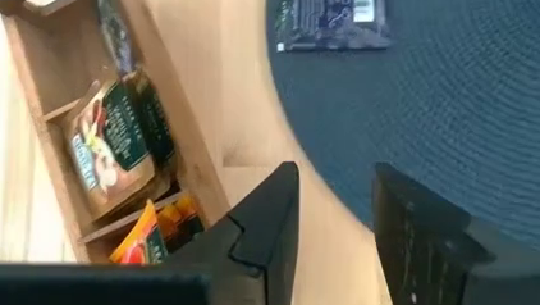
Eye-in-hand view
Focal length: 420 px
farther from camera (the spot at (x=413, y=183) vs the spot at (x=110, y=109)): spot at (x=110, y=109)
depth at the spot at (x=143, y=139) (millimeters): 218
farther from lens, the spot at (x=1, y=167) or the spot at (x=517, y=160): spot at (x=1, y=167)
d(the spot at (x=124, y=48), the spot at (x=320, y=213)) (millimeters): 152
distance from the spot at (x=413, y=183) to the spot at (x=143, y=139) (millimeters): 159
the spot at (x=110, y=109) / the spot at (x=1, y=167) distance (millimeters): 142
measured depth of the spot at (x=124, y=48) (millimeters): 240
the spot at (x=320, y=213) camera range (millimeters): 261
